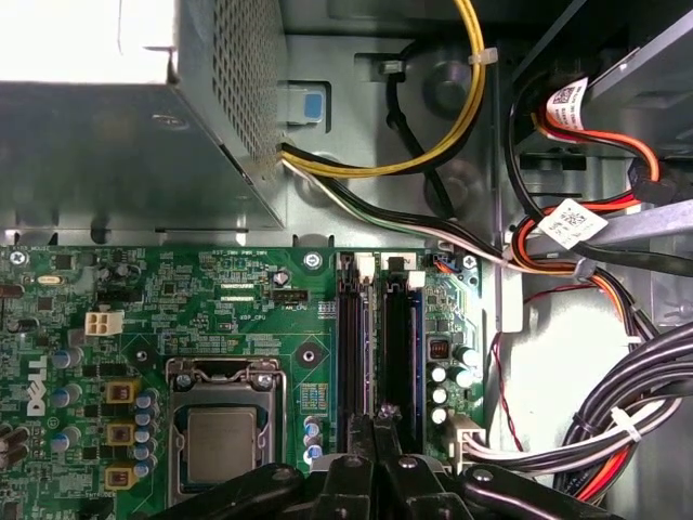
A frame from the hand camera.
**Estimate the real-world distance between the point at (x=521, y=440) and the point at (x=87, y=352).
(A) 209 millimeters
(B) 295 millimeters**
(A) 209 millimeters

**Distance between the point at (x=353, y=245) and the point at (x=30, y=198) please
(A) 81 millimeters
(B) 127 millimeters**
(B) 127 millimeters

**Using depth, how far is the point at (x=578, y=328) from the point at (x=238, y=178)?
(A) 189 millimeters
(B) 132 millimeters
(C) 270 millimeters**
(A) 189 millimeters

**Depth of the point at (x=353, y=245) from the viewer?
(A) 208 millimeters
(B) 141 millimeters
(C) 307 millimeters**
(A) 208 millimeters

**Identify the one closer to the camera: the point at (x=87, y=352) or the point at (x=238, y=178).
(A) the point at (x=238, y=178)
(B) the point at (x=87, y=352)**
(A) the point at (x=238, y=178)

